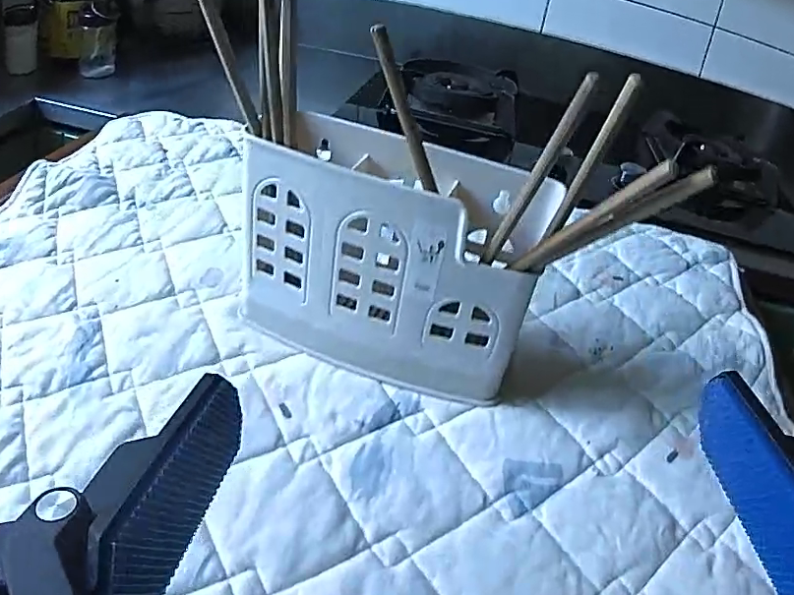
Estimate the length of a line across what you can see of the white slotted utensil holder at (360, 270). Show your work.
Real size: about 18.2 cm
Opposite edges: (246, 216), (529, 298)
Size in the image = sqrt((529 - 246)^2 + (298 - 216)^2) = 295 px
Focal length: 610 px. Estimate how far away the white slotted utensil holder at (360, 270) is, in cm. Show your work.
Depth = focal length * real size / size in the image = 610 * 18.2 / 295 = 37.6 cm
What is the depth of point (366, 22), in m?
1.122
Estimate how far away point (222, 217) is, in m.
0.513
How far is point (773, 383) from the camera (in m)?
0.455
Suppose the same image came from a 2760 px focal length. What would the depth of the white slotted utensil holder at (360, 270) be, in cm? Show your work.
Depth = focal length * real size / size in the image = 2760 * 18.2 / 295 = 170.3 cm
